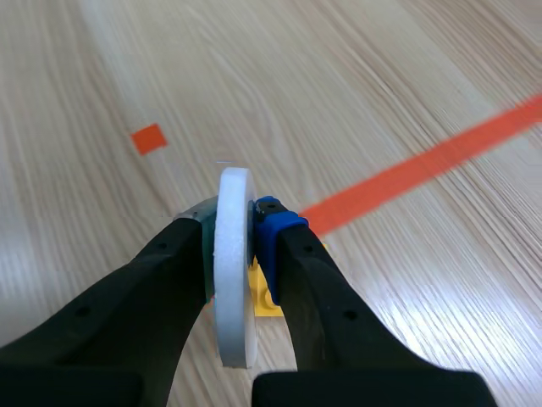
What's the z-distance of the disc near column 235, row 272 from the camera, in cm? 9.0 centimeters
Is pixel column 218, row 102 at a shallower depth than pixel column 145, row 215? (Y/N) N
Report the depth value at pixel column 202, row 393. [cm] 16.8 centimeters
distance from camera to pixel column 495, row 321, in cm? 19.2 centimeters
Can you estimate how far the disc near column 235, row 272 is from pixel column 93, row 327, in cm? 3.7 centimeters
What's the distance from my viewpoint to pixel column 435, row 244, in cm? 20.8 centimeters
